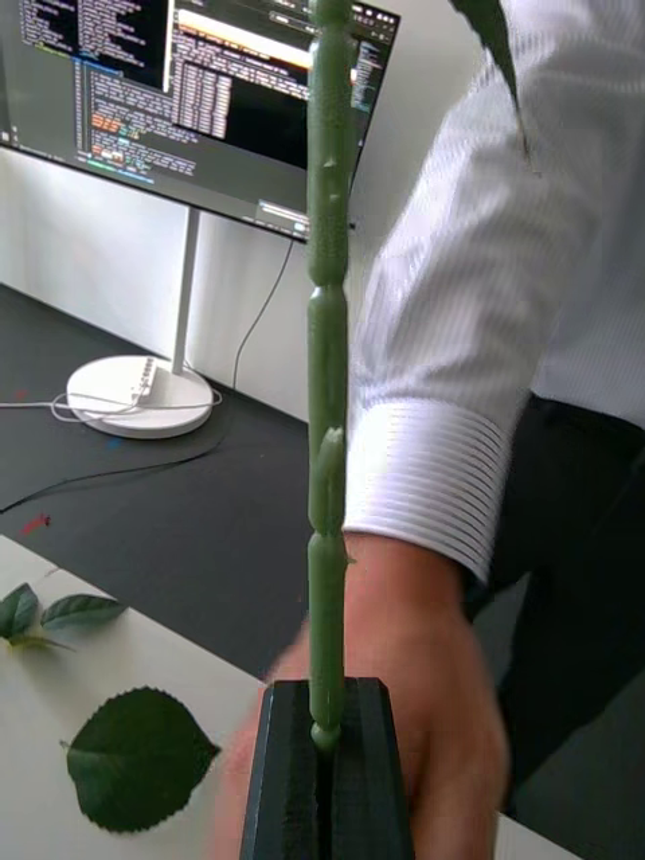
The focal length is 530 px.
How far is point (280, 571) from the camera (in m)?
1.541
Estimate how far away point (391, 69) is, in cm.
152.0
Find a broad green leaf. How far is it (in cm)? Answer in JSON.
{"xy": [135, 759], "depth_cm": 36.8}
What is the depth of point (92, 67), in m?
1.512
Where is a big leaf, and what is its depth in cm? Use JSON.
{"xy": [26, 608], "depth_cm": 45.7}
